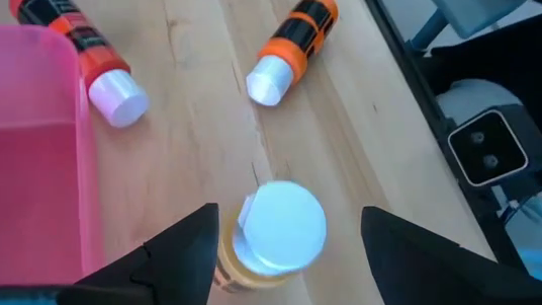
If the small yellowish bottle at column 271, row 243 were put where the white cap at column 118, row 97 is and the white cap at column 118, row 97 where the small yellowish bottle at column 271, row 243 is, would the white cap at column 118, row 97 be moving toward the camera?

yes

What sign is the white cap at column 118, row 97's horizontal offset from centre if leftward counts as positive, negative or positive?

positive

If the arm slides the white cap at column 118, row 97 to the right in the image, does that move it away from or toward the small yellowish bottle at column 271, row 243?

toward

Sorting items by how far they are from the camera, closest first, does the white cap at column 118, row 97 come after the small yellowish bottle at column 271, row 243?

yes

